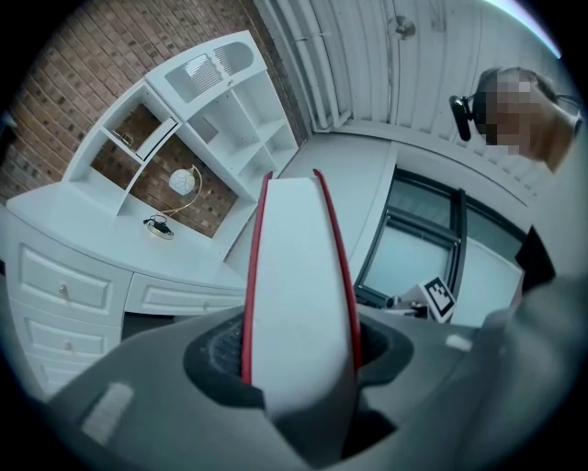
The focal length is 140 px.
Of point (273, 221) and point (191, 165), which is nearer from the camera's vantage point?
point (273, 221)

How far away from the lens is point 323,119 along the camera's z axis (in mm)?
1301

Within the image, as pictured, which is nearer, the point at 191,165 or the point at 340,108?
the point at 191,165

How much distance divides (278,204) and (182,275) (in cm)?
52.1

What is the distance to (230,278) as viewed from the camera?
0.694 meters

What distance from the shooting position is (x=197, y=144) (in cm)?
56.9

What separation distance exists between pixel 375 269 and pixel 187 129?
1634 mm

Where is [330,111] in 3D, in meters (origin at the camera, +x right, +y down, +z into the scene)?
(0.403, -1.523, 1.360)

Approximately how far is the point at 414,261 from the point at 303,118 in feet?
6.794

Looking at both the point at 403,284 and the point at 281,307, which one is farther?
the point at 403,284

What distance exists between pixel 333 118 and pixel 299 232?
1.758m

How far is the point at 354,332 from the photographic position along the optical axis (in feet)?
0.208

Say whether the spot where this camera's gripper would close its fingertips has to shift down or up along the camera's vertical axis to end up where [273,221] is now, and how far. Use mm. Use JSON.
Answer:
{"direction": "up", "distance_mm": 63}

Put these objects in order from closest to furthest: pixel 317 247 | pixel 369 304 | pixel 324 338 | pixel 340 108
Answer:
1. pixel 324 338
2. pixel 317 247
3. pixel 369 304
4. pixel 340 108

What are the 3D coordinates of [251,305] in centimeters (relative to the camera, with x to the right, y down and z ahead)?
(-2.6, 4.0, 7.1)

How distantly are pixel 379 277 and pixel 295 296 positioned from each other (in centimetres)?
132.3

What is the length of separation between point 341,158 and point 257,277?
1.664 m

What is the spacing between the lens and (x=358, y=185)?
1.196 m

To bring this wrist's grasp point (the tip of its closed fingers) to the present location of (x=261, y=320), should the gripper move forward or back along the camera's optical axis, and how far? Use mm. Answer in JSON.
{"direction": "back", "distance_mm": 42}

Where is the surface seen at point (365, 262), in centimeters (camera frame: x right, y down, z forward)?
(58.1, 24.3, 111.1)

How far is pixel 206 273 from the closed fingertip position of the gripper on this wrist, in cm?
62.6

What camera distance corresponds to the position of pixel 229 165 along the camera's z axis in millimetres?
828

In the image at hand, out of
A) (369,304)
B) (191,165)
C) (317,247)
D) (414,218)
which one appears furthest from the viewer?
(414,218)

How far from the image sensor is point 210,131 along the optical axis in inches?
21.56

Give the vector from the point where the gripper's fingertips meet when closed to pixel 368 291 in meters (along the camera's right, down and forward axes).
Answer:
(0.589, 0.424, 0.931)

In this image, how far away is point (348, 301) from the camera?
2.81 inches

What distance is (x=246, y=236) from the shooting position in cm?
133.1
